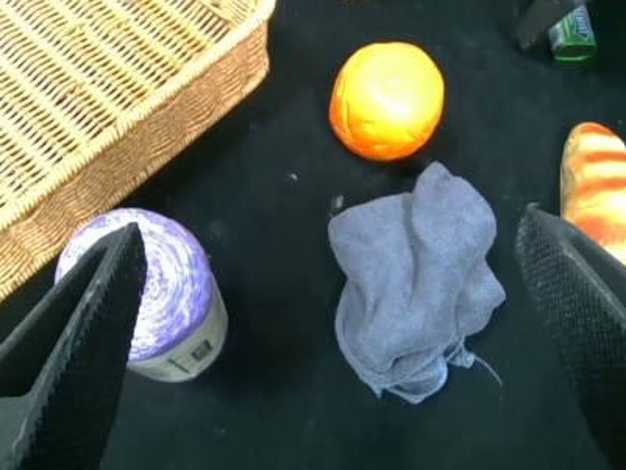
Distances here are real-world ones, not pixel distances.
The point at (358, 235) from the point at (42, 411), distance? From the point at (358, 235) to the point at (42, 411) it is 0.229m.
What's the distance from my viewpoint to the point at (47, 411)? The camera sees the point at (47, 411) at a depth of 0.070m.
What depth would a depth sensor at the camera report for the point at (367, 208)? The depth of the point at (367, 208) is 0.296m.
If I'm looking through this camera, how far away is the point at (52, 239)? The estimated depth of the point at (52, 239) from the camera is 0.289m.
